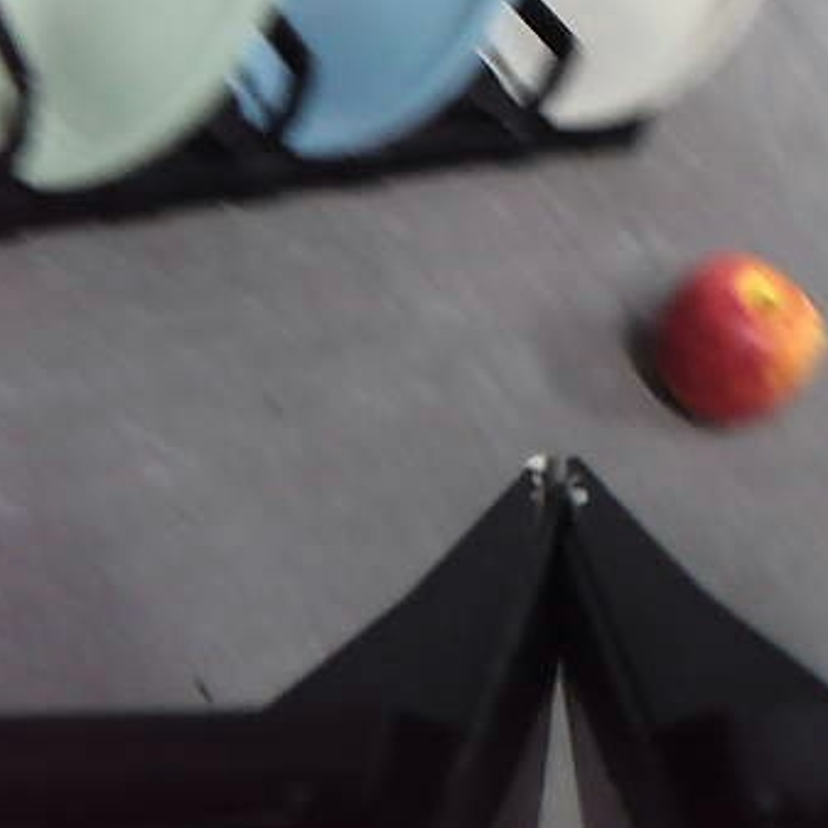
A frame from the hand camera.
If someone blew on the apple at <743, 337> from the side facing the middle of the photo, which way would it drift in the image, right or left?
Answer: right
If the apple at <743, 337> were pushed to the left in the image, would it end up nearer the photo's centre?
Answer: yes
